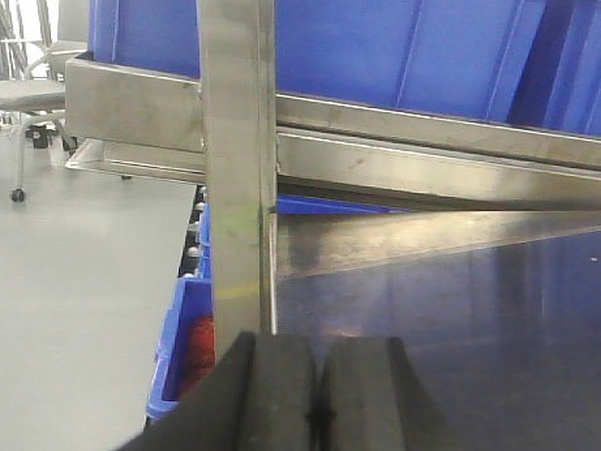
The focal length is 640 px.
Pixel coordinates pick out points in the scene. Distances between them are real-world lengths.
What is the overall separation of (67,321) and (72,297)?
14.0 cm

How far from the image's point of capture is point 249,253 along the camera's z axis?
611mm

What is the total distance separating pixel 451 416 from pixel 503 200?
36.1cm

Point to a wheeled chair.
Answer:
[12,101]

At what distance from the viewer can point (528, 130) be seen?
0.66m

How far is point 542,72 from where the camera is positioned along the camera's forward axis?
2.356 ft

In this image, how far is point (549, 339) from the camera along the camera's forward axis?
1.302 ft

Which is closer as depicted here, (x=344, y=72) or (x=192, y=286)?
(x=344, y=72)

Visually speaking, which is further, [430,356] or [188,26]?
[188,26]

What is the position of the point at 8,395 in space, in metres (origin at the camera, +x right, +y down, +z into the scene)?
(-0.710, 0.414, 1.576)

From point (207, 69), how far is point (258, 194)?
0.12 m

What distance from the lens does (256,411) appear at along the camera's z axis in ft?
0.30

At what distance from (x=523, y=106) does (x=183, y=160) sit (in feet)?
1.34

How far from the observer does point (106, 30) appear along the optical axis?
0.63 metres

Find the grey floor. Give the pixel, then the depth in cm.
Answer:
[17, 334], 182.2 cm

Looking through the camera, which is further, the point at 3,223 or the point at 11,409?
the point at 3,223

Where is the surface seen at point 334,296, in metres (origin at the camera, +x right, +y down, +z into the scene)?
(0.023, 0.049, 0.439)

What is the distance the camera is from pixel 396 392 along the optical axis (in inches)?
3.71

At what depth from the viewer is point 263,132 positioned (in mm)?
571
